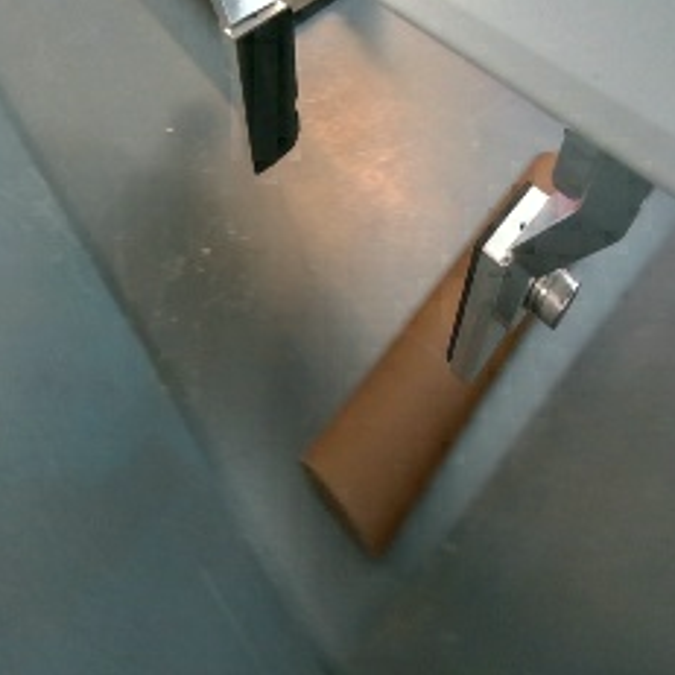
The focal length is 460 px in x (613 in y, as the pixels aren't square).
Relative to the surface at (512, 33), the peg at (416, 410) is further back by 8.1 cm.
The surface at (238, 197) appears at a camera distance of 21.3 cm.
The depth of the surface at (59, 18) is 26.3 cm.
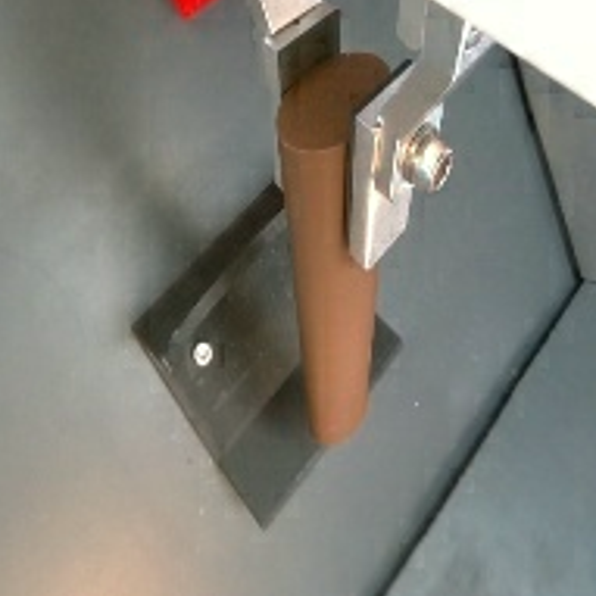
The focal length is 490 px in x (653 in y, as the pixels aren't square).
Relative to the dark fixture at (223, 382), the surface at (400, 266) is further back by 6.5 cm.
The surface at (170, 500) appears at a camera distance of 28.0 cm.
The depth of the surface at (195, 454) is 28.5 cm.
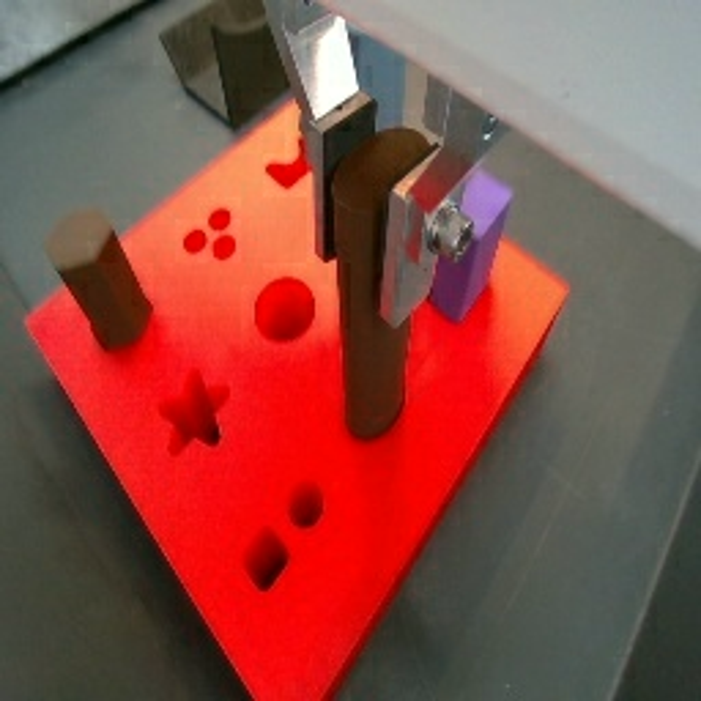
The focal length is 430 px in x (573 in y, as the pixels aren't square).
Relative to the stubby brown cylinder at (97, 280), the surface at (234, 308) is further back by 4.0 cm.
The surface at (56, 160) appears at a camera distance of 39.6 cm.
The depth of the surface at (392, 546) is 19.0 cm.
